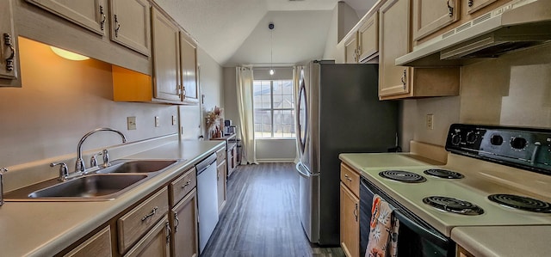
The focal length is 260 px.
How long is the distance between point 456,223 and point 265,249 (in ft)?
6.08

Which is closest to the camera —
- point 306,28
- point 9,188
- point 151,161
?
point 9,188

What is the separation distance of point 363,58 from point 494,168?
1619mm

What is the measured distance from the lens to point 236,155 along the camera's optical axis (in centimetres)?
567

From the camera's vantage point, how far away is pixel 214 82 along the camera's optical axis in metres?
5.41

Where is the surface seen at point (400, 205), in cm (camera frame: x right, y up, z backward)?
(55, -34, -115)

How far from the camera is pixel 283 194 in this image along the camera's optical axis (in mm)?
3928

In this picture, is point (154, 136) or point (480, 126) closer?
point (480, 126)

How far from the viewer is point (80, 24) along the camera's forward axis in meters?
1.15

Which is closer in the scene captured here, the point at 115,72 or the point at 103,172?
the point at 103,172

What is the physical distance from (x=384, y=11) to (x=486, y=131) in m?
1.18

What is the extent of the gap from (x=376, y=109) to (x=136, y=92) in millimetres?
1942

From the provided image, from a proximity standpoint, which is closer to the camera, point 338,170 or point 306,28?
point 338,170

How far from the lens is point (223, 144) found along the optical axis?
306cm

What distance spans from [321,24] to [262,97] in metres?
2.21

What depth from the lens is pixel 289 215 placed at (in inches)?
124

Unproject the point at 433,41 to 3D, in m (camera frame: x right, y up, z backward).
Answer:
(0.75, 0.41, -1.25)

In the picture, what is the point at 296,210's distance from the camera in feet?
10.9

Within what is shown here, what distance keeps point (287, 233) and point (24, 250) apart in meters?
2.29

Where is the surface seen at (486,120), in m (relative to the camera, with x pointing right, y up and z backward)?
(1.13, 0.04, -1.41)

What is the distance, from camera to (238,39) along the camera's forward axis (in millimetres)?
5156

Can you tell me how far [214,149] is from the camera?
2.64m

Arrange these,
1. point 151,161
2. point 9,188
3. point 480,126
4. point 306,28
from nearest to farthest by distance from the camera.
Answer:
point 9,188 → point 480,126 → point 151,161 → point 306,28
